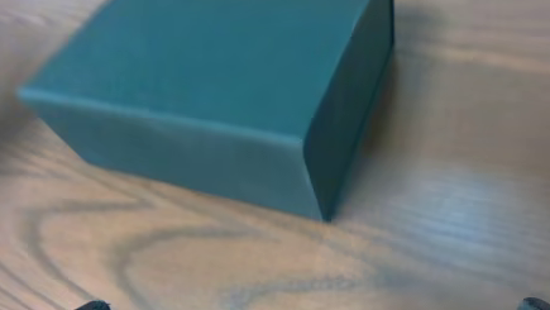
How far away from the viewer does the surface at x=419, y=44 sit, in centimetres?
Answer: Measured from the camera, the surface at x=419, y=44 is 34 cm away.
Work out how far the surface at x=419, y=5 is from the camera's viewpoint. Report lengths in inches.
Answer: The surface at x=419, y=5 has a depth from the camera of 15 in.
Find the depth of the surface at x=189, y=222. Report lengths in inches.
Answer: The distance between the lens and the surface at x=189, y=222 is 12 in.
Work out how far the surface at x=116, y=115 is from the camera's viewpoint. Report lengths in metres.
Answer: The surface at x=116, y=115 is at a depth of 0.25 m.
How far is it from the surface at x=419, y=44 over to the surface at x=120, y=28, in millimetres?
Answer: The Euclidean distance from the surface at x=419, y=44 to the surface at x=120, y=28 measures 231 mm.
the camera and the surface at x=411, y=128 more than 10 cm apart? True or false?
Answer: true
